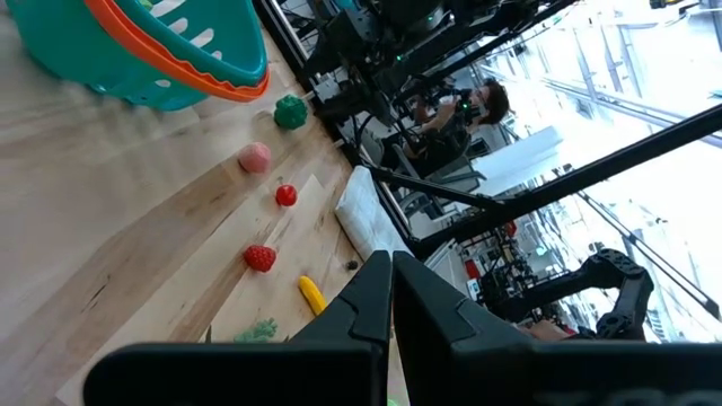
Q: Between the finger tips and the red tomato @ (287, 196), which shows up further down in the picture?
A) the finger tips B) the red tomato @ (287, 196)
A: A
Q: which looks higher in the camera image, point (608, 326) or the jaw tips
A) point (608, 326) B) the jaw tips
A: B
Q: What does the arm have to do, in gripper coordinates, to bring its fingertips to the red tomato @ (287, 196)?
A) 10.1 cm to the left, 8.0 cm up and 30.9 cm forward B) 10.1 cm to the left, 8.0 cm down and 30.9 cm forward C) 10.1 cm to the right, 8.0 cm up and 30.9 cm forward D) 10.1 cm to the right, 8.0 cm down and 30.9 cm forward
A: B
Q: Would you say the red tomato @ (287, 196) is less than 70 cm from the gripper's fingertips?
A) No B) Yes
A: B
